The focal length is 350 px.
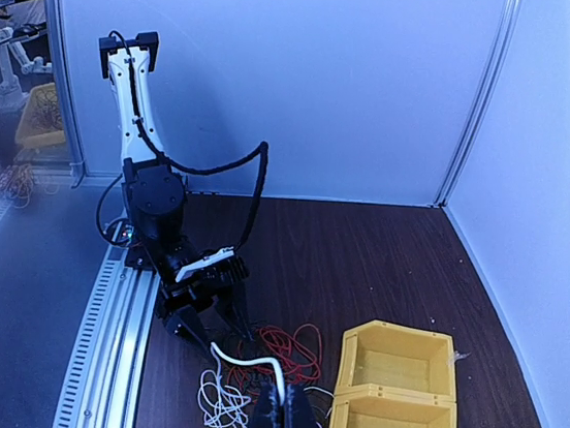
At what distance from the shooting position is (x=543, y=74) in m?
0.553

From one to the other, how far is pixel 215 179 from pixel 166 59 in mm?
330

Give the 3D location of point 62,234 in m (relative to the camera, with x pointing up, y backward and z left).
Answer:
(-0.045, -0.668, 0.492)

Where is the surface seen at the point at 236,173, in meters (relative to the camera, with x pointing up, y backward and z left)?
(0.103, -0.878, 0.121)

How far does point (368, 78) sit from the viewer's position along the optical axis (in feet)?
2.415

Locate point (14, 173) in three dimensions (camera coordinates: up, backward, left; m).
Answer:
(0.116, -0.787, 0.767)

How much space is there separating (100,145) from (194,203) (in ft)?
0.960

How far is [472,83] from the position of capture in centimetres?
74.4

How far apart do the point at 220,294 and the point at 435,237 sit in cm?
60.9

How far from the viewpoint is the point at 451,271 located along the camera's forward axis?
73.9 centimetres

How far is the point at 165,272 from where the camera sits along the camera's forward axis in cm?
39.6

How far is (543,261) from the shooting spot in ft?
1.867

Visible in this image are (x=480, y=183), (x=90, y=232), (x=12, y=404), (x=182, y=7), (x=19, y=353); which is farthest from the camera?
(x=480, y=183)

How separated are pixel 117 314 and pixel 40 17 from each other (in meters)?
0.748

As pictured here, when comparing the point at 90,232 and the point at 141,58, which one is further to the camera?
the point at 90,232

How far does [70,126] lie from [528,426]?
1181mm

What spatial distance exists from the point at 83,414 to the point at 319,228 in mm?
604

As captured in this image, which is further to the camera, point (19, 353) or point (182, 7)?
point (182, 7)

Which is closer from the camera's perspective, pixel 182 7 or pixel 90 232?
pixel 182 7

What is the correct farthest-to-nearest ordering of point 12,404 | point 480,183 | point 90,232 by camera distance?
1. point 480,183
2. point 90,232
3. point 12,404

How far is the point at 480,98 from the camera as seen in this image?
75.7 cm

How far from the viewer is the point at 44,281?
1.859ft

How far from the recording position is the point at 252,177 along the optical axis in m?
0.889
